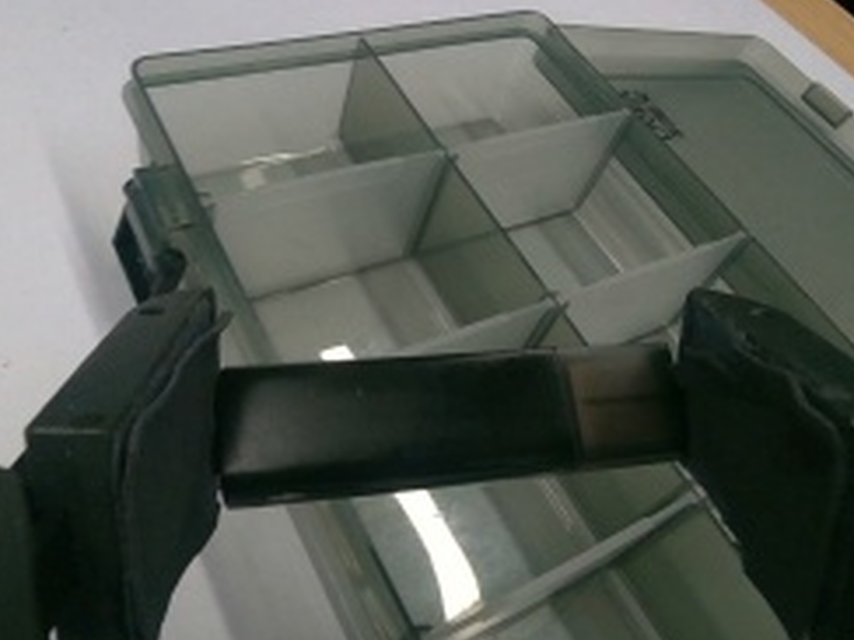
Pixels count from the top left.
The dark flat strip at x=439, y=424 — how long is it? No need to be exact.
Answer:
That's around 5 centimetres.
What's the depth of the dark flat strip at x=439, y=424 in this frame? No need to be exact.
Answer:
8 centimetres or so.
